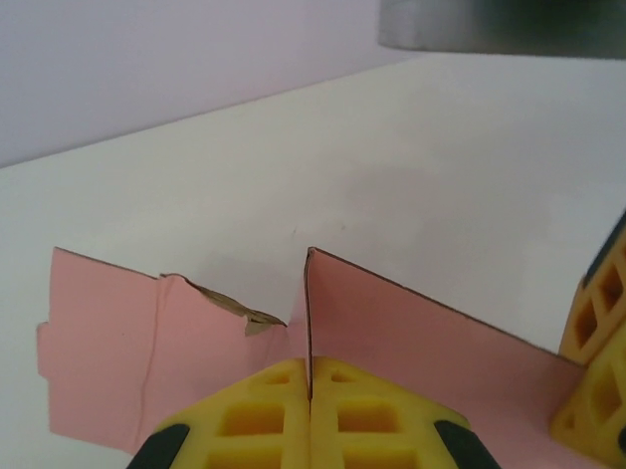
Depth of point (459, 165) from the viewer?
Depth: 358 millimeters.
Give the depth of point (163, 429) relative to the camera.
Roughly 62 millimeters.
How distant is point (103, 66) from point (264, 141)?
Close to 179 millimeters.
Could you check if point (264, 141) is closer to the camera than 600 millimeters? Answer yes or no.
Yes
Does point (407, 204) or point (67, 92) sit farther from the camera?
Point (67, 92), by depth.
